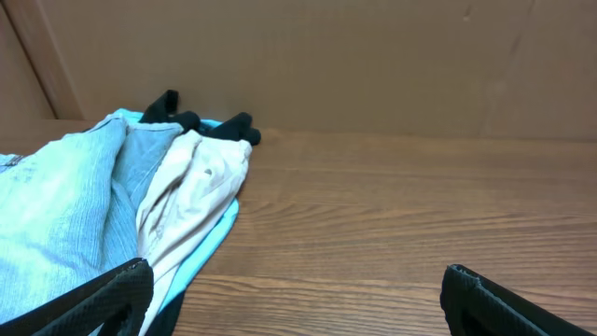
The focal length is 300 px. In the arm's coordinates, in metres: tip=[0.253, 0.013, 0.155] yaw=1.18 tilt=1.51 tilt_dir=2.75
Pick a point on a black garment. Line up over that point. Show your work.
Black garment: at (171, 312)
Where the gripper would land: below the picture
Gap right in the picture ≈ -0.102 m
Gap up in the picture ≈ 0.096 m
Picture right, in the arm's axes = (cos(yaw), sin(yaw)) = (cos(1.18), sin(1.18)) = (0.381, 0.925)
Picture up, in the arm's axes = (-sin(yaw), cos(yaw)) = (-0.925, 0.381)
Move = gap right * picture right + gap up * picture up = -0.102 * (0.381, 0.925) + 0.096 * (-0.925, 0.381) = (-0.128, -0.058) m
Goal = tip + move = (0.253, 0.013) + (-0.128, -0.058) = (0.125, -0.045) m
Length of the move = sqrt((-0.128)^2 + (-0.058)^2) = 0.141 m
Lined up before moving (within 0.02 m)? 0.141 >= 0.02, so no
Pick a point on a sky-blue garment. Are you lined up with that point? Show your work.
Sky-blue garment: at (191, 265)
Where the gripper would land: below the picture
Gap right in the picture ≈ -0.098 m
Gap up in the picture ≈ 0.144 m
Picture right, in the arm's axes = (cos(yaw), sin(yaw)) = (cos(1.18), sin(1.18)) = (0.381, 0.925)
Picture up, in the arm's axes = (-sin(yaw), cos(yaw)) = (-0.925, 0.381)
Move = gap right * picture right + gap up * picture up = -0.098 * (0.381, 0.925) + 0.144 * (-0.925, 0.381) = (-0.171, -0.036) m
Goal = tip + move = (0.253, 0.013) + (-0.171, -0.036) = (0.082, -0.023) m
Length of the move = sqrt((-0.171)^2 + (-0.036)^2) = 0.175 m
Lined up (within 0.02 m)? 0.175 >= 0.02, so no
